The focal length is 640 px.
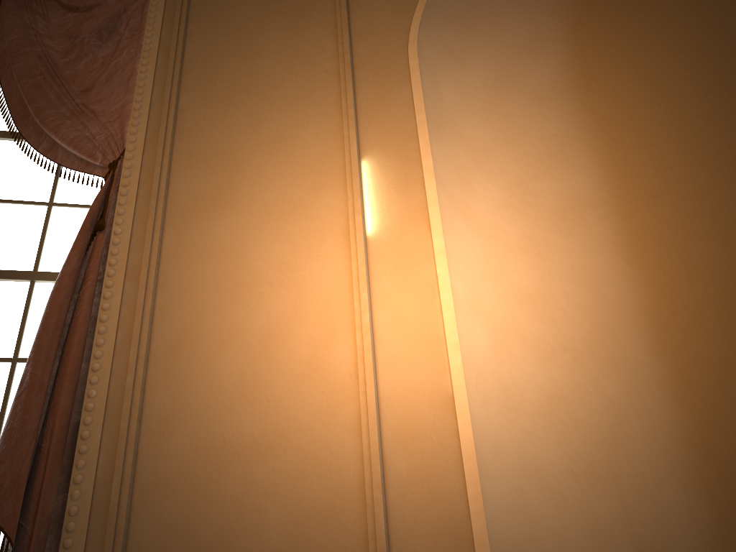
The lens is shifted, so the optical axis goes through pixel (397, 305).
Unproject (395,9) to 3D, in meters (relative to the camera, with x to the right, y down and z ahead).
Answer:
(-0.01, -0.97, 2.09)

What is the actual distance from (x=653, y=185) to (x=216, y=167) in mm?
1348

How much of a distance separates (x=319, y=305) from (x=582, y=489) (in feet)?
2.61

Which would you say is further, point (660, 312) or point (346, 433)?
point (660, 312)

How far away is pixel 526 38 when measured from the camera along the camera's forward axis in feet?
7.26

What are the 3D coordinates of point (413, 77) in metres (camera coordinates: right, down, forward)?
(0.05, -0.68, 1.91)

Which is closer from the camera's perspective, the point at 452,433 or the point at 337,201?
the point at 452,433

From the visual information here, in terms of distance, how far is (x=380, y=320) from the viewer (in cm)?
159

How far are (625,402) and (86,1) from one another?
103 inches

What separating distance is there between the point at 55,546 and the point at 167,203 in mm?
1031

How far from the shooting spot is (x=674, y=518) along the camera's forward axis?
1.48m

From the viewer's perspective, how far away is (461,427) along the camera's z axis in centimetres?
138

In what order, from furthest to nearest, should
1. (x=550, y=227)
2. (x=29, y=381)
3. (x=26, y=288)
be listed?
(x=26, y=288) → (x=550, y=227) → (x=29, y=381)

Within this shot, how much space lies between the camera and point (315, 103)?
2.04m

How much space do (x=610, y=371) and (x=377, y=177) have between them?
0.82 m

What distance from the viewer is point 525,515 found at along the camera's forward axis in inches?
54.9

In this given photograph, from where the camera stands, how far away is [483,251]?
1.75 m

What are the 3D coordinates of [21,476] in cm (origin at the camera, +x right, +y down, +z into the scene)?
(-92, 42, 155)

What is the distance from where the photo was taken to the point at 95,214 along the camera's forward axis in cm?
203

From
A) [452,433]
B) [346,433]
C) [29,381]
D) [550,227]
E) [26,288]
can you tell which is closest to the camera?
[452,433]

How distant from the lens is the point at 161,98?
89.7 inches

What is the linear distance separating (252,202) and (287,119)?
12.7 inches
